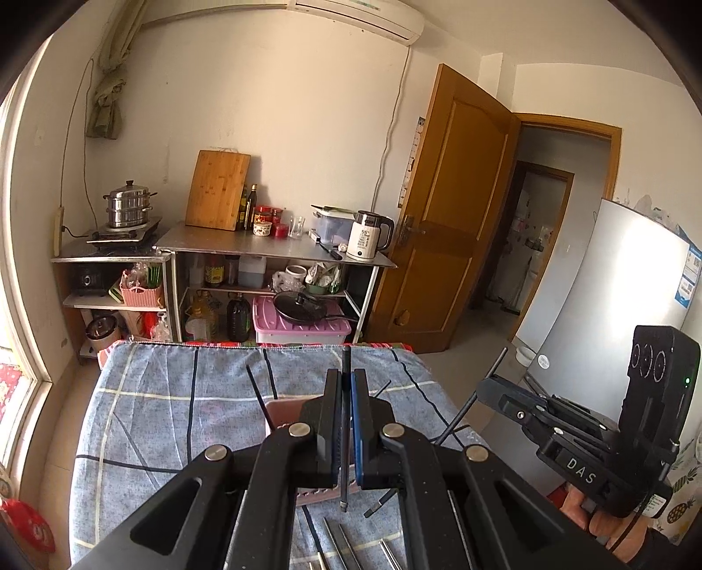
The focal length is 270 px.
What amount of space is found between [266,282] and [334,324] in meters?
0.486

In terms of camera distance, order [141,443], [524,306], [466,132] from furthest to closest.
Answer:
1. [524,306]
2. [466,132]
3. [141,443]

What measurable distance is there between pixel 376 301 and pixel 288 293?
530 mm

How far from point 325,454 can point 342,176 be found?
5.532 feet

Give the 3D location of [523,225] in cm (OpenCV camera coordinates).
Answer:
(239.3, -111.5, 299.6)

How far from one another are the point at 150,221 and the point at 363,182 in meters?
1.286

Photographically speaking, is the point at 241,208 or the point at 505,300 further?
the point at 505,300

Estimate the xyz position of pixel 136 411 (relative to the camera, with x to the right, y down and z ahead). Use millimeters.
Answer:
(-379, 187, 345)

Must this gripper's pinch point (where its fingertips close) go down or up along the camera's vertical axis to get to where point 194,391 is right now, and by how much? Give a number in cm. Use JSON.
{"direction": "down", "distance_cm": 12.7}

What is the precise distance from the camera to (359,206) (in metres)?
1.660

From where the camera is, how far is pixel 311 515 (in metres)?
0.299

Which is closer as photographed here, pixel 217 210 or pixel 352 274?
pixel 217 210

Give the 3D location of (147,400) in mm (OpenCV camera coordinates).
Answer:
(-372, 173, 377)

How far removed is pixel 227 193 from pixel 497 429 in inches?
71.27

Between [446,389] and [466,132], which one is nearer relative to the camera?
[466,132]

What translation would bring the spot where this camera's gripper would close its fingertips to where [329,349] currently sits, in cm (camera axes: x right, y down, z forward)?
(-4.6, 7.0, 53.6)

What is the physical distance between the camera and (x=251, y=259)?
1452 millimetres

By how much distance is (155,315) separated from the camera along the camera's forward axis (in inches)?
48.75

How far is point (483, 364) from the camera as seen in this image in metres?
2.123

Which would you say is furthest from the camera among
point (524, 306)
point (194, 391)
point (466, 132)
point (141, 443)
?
point (524, 306)

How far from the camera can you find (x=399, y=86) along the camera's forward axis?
4.241 feet

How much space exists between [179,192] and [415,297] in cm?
160.9

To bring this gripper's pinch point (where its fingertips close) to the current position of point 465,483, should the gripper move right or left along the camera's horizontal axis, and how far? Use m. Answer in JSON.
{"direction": "right", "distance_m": 0.035}

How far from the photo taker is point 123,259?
863 mm

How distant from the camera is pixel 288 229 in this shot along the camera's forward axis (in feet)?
4.886

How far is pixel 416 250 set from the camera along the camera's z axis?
5.055 feet

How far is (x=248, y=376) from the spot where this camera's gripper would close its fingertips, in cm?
44.6
